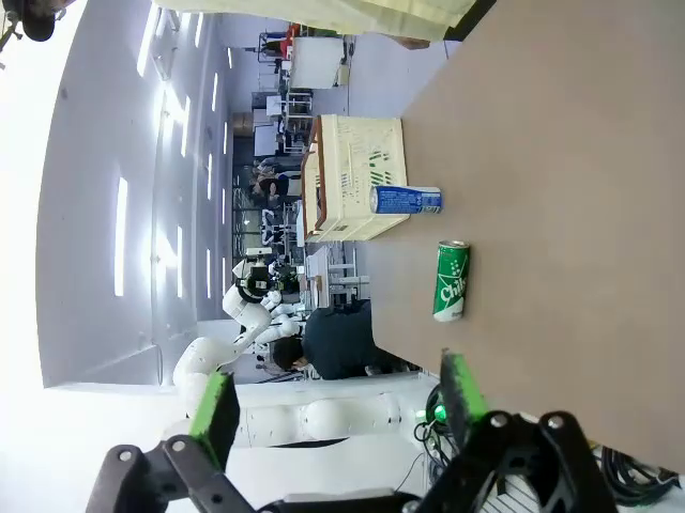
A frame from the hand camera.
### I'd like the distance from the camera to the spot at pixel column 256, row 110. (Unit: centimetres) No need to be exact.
517 centimeters

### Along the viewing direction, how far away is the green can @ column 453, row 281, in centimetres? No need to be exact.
62 centimeters

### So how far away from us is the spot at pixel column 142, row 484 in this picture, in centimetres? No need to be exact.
8 centimeters

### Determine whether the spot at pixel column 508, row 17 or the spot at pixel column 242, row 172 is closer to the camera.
The spot at pixel column 508, row 17

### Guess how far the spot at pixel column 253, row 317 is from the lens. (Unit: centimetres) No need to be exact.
125 centimeters

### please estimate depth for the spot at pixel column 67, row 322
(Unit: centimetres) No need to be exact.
209 centimeters

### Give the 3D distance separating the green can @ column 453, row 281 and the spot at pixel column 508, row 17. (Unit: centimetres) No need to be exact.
43 centimeters

